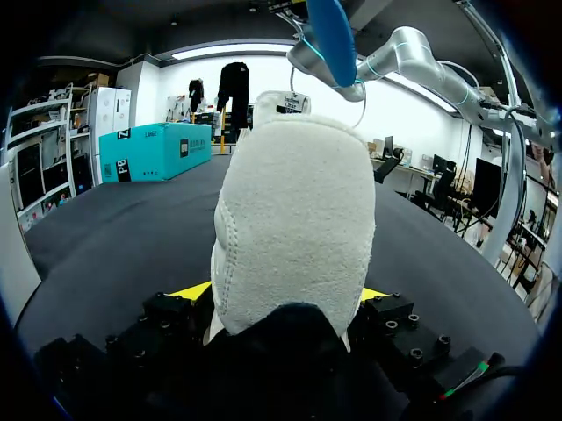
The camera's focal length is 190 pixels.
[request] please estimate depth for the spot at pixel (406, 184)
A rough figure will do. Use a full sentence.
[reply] Relative to the camera, the spot at pixel (406, 184) sits at a depth of 340 cm.
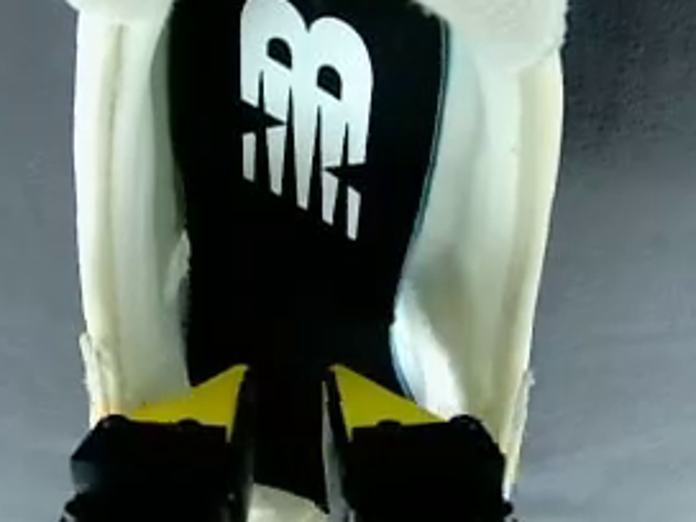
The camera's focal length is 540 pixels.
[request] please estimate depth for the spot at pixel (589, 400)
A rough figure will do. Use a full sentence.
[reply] Relative to the camera, the spot at pixel (589, 400) sits at a depth of 24 cm.
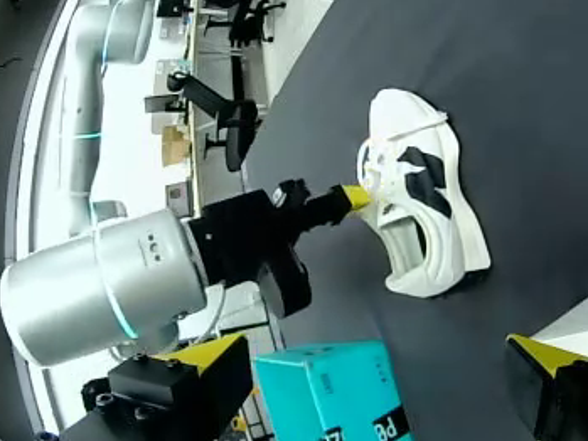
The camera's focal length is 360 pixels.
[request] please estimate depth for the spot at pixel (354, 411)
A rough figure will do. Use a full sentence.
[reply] Relative to the camera, the spot at pixel (354, 411) sits at a depth of 53 cm.
